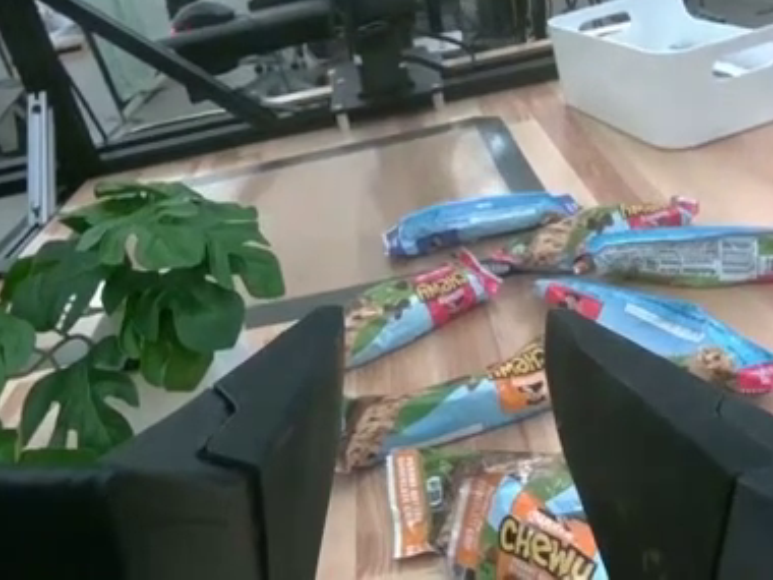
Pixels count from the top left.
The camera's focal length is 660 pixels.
lateral correction for the leafy plant sprig ... left
the leafy plant sprig along-axis offset from the gripper tips ... 132 millimeters
